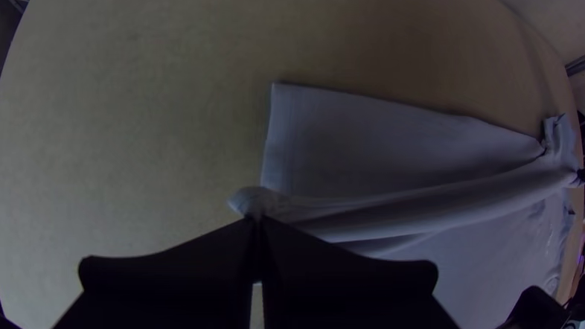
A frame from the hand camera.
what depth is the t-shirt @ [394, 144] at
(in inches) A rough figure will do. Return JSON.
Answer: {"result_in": 7}
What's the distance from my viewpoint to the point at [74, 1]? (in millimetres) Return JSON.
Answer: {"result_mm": 153}
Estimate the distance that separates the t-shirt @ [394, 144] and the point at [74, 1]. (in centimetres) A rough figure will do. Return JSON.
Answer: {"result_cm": 34}
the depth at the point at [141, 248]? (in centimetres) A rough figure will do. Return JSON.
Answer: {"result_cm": 15}
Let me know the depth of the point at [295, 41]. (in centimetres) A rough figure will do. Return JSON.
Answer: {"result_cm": 19}
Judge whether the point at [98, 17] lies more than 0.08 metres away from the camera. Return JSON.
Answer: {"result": true}
